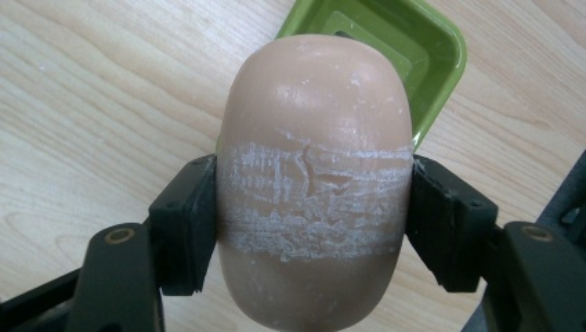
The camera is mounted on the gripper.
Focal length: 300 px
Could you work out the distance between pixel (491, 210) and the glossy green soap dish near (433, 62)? 13.0 cm
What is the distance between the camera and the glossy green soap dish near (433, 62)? 17.2 cm
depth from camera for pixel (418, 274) 21.2 cm
